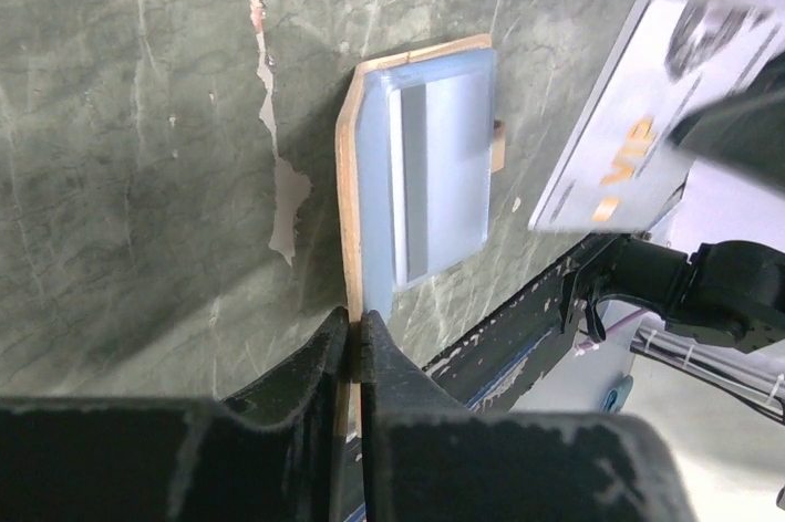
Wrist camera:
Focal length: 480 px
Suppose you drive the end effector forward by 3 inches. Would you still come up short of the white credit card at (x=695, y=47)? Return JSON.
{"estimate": false}
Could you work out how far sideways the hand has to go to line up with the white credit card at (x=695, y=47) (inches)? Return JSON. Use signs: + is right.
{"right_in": 4.0}
